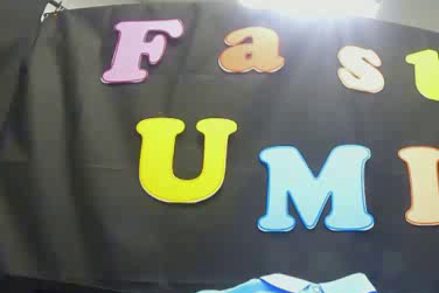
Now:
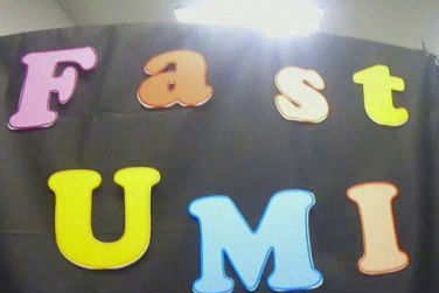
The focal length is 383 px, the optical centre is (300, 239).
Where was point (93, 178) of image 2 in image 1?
[178, 125]
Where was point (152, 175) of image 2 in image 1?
[230, 126]
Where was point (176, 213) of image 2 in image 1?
[248, 158]
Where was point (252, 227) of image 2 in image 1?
[315, 173]
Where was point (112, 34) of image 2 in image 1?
[196, 10]
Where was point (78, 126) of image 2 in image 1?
[165, 83]
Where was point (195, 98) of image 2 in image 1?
[269, 66]
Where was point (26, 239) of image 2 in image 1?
[109, 174]
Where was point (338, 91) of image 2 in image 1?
[392, 68]
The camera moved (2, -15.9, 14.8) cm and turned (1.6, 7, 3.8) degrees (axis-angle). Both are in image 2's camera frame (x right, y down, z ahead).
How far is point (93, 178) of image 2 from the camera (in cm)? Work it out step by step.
Same point in image 1: (178, 125)
Lens distortion: too large to triangulate
Depth ≈ 96.7 cm
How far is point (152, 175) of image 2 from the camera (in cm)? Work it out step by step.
Same point in image 1: (230, 126)
Lens distortion: too large to triangulate
Depth ≈ 101.5 cm
